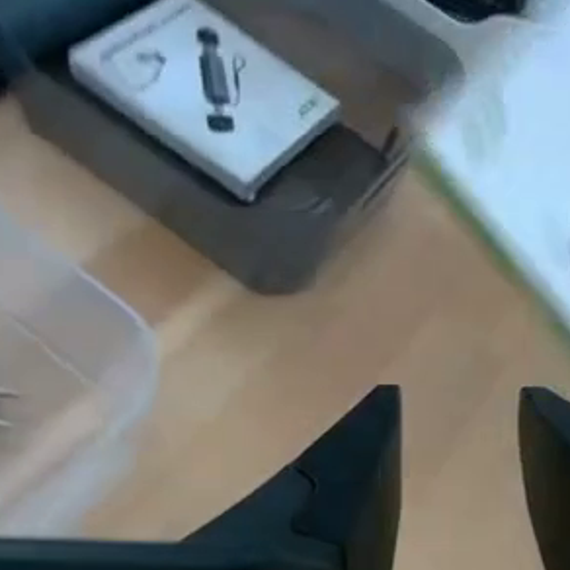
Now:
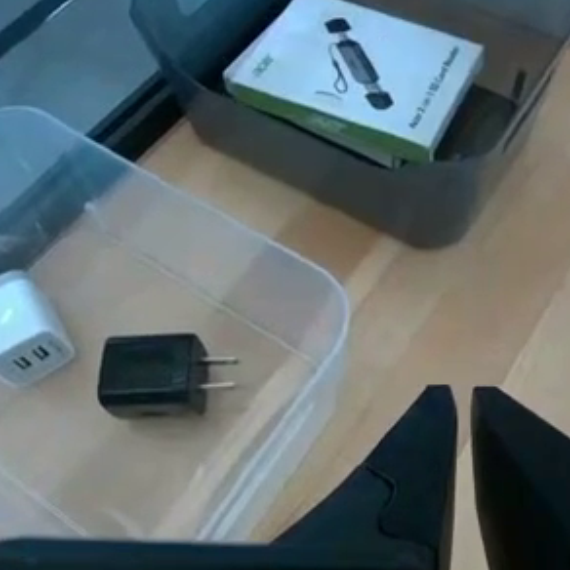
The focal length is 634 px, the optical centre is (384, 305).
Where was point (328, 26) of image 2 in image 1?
[200, 33]
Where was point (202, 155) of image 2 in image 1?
[25, 140]
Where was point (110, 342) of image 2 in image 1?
out of view
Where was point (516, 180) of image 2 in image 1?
[371, 236]
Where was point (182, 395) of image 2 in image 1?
out of view
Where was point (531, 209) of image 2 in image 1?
[382, 269]
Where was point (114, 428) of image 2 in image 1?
out of view
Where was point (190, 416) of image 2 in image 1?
out of view
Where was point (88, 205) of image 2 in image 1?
out of view
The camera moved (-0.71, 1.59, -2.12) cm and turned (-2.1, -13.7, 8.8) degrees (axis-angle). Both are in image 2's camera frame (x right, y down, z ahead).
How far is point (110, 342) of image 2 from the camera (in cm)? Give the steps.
Match in image 1: out of view, so can't triangulate
Depth by eye ~ 27.2 cm
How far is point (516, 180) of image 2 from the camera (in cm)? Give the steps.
Match in image 1: (371, 236)
Lens distortion: small
Corrected for the turn = (371, 236) rotated by (2.1, 13.7, -8.8) degrees = (512, 202)
Parallax in y = 202 - 180 = 22 px
Pixels from centre = 202 - 305 = -103 px
Depth = (focal length * move down - pixels from centre * move ahead) / parallax = (634 * 1.59 - (-103) * (-2.12)) / 22 = (1008.06 - 218.36) / 22 = 789.7 / 22 = 35.9 cm
